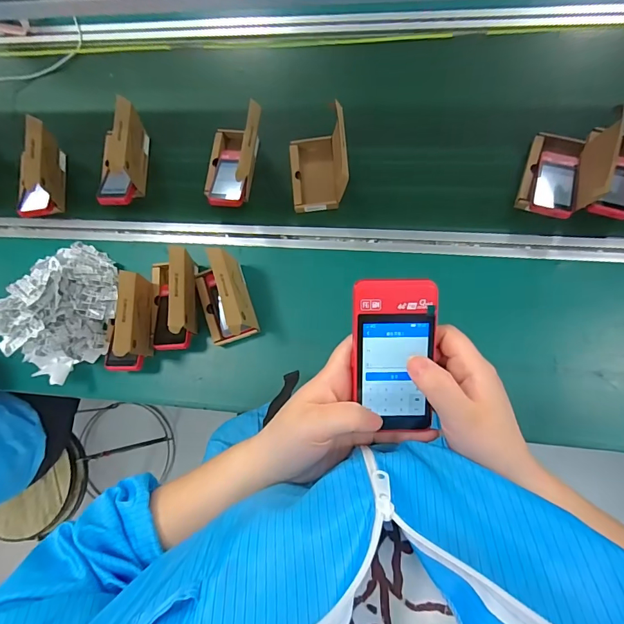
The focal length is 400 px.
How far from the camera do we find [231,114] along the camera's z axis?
0.789 meters

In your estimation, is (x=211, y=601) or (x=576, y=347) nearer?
(x=211, y=601)

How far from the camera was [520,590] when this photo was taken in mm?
216

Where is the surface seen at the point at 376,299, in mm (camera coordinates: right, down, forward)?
(48, -9, 296)

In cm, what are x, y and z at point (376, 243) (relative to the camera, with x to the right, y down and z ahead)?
(11.7, -12.5, 73.0)

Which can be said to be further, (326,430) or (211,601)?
(326,430)

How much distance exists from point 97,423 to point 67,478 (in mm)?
470

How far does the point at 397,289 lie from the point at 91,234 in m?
0.737

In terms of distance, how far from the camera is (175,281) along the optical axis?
0.621 meters

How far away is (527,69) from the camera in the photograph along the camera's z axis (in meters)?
1.103

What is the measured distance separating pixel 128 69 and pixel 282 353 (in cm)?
75.4

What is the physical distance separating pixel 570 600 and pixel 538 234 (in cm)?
64.8

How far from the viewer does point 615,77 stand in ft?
3.481

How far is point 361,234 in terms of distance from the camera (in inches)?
29.24

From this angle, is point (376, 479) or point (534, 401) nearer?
point (376, 479)

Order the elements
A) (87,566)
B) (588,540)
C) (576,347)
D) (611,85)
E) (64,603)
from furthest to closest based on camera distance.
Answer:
(611,85)
(576,347)
(87,566)
(64,603)
(588,540)

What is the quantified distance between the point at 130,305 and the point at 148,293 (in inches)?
2.87

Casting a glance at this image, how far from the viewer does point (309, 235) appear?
0.754 metres

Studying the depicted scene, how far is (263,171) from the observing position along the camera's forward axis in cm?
80.1

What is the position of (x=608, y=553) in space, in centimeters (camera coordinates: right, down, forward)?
(15.2, 12.4, 20.5)

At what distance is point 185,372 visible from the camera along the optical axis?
2.344ft

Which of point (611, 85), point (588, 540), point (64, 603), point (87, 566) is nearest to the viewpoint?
point (588, 540)

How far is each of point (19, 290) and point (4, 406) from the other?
419mm
